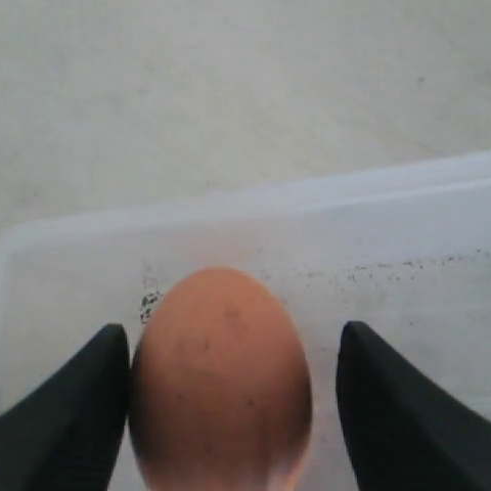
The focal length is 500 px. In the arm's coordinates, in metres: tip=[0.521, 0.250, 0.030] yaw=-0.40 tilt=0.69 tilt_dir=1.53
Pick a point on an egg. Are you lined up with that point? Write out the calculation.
Egg: pixel (221, 404)
Spot straight below the gripper: (234, 358)
Offset right in the image ≈ 0.005 m (measured parallel to the ground, though from here the point appears left of the landing spot)
Offset up in the image ≈ -0.009 m
Image right, in the arm's axes = (cos(yaw), sin(yaw)) = (cos(-0.40), sin(-0.40)) = (0.921, -0.389)
Image up, in the arm's axes = (-sin(yaw), cos(yaw)) = (0.389, 0.921)
Move = offset right × image right + offset up × image up = 0.005 × (0.921, -0.389) + (-0.009) × (0.389, 0.921) = (0.001, -0.010) m
Goal = tip + move = (0.521, 0.250) + (0.001, -0.010) = (0.522, 0.240) m
Length of the move = √(0.001² + (-0.010)²) = 0.010 m
Lined up (within 0.02 m)? 0.010 < 0.02, so yes
